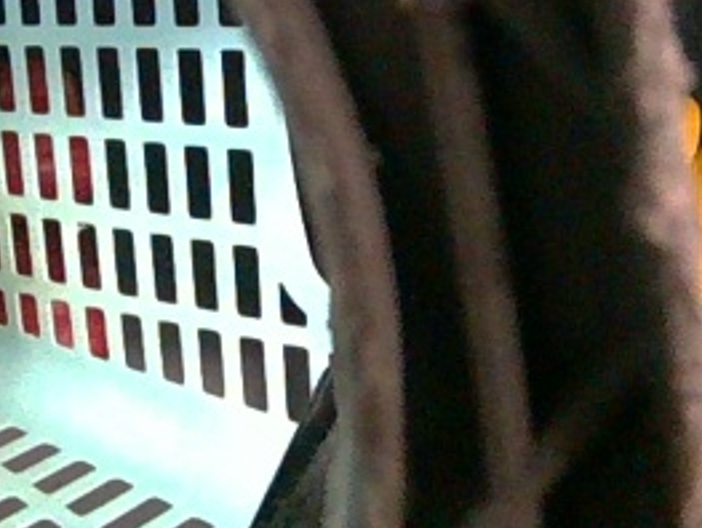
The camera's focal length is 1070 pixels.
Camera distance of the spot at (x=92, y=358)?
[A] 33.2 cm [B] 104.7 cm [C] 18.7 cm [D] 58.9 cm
A
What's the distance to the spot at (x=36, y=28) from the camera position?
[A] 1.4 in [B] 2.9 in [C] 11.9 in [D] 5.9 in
C
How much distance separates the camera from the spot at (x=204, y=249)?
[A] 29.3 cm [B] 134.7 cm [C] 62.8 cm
A
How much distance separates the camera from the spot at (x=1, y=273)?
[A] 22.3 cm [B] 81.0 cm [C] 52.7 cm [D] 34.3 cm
D
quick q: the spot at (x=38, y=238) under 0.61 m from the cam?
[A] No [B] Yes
B
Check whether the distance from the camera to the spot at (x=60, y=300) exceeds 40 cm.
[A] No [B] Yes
A
